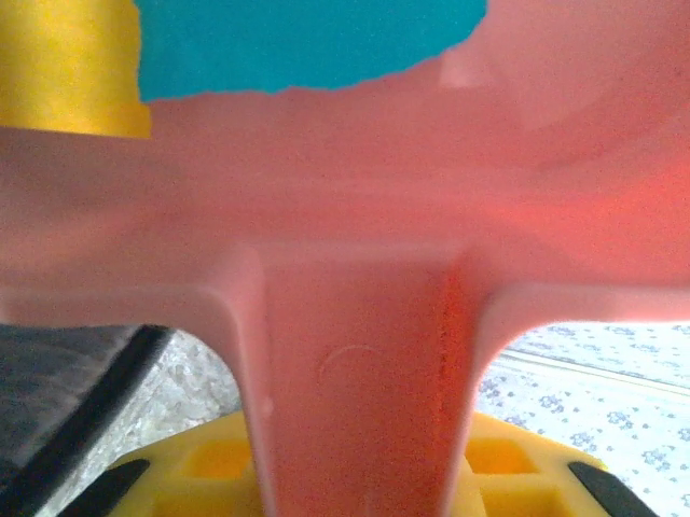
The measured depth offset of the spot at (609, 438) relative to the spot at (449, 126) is 78.4 centimeters.
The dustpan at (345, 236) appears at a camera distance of 5.4 centimeters.
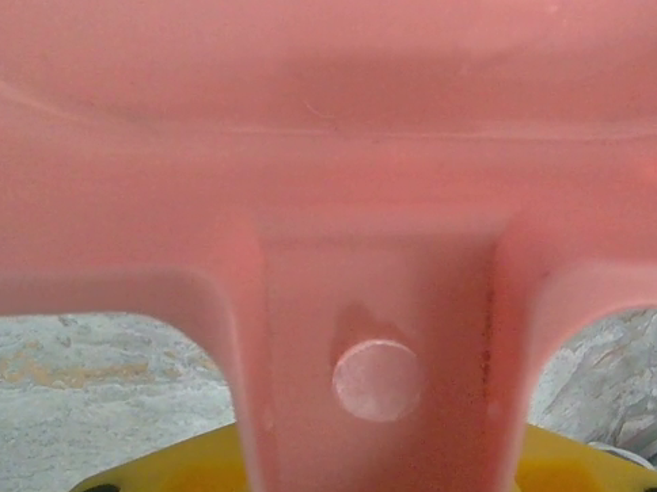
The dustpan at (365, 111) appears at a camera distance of 6.9 centimeters.
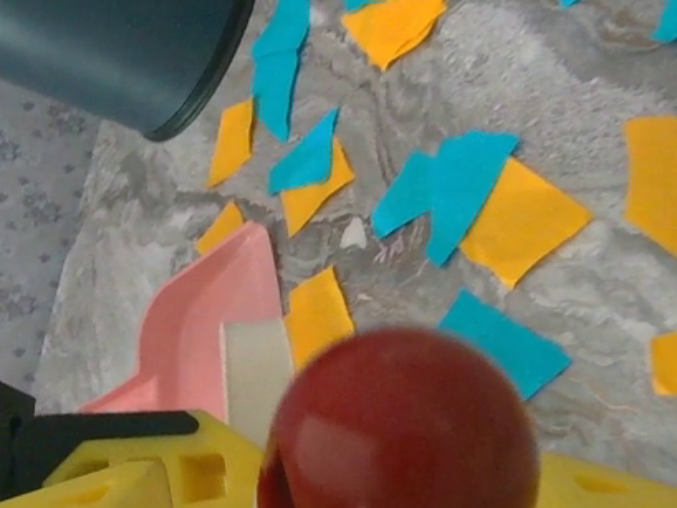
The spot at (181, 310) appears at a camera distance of 46.1 centimeters.
